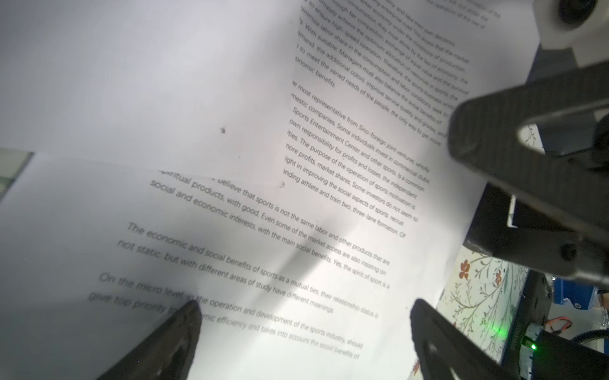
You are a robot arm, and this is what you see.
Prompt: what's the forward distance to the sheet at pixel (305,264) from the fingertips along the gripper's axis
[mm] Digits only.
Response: 31

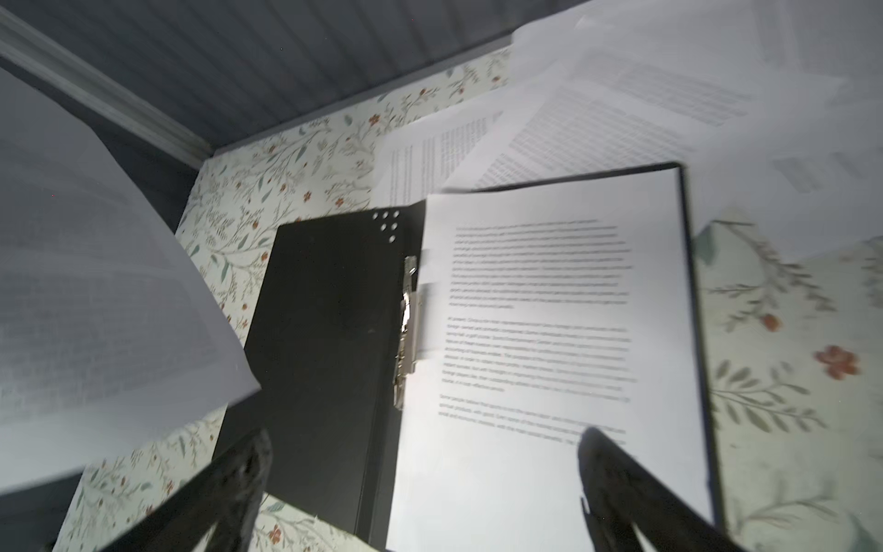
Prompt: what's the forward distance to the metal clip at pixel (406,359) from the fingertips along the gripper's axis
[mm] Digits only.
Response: 163

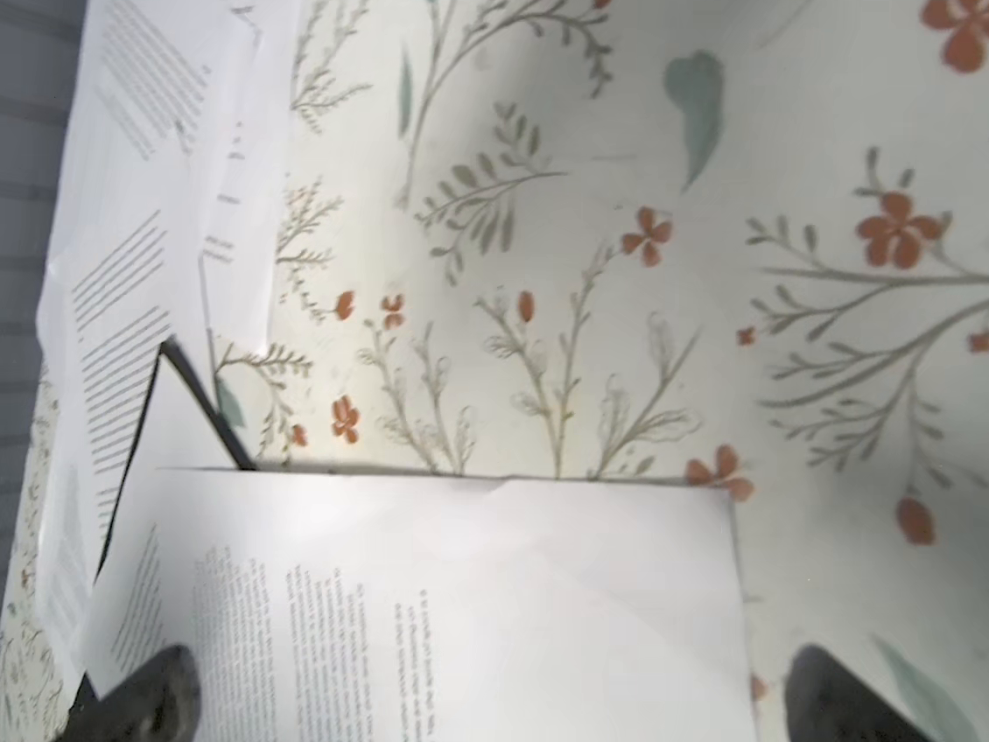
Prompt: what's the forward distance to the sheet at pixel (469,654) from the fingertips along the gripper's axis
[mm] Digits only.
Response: 59

